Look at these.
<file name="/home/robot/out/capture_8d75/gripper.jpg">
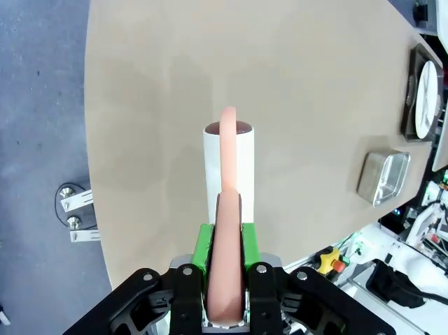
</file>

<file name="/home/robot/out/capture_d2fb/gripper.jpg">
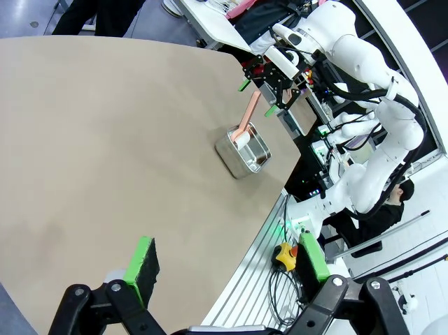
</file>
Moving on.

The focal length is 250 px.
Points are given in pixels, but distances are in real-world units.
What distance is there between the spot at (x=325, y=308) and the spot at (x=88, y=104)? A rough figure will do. About 44 cm.
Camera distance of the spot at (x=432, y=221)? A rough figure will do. Roughly 269 cm from the viewpoint.
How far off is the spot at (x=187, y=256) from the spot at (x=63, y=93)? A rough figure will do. 35 cm or so.
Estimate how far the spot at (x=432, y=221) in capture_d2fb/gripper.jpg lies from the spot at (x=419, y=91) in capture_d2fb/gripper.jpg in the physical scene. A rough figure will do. Best guess: 235 cm.
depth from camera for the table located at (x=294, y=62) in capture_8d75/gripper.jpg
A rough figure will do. 32 cm.
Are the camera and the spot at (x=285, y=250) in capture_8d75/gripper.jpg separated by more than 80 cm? no
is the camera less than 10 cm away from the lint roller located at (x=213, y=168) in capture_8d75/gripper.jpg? no
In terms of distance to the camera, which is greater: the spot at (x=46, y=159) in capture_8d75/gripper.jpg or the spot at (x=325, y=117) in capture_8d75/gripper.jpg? The farther one is the spot at (x=46, y=159) in capture_8d75/gripper.jpg.
